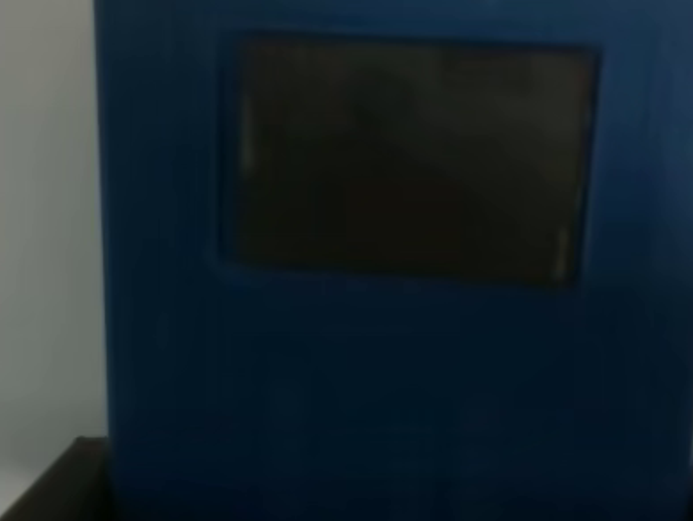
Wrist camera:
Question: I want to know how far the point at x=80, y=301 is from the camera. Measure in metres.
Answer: 0.131 m

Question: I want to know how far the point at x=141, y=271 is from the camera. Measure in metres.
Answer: 0.100 m

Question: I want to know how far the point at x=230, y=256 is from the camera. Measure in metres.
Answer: 0.099 m

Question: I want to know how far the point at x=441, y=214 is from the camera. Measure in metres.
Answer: 0.097 m

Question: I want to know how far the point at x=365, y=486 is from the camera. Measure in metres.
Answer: 0.104 m

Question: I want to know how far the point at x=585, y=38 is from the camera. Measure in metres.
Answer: 0.092 m

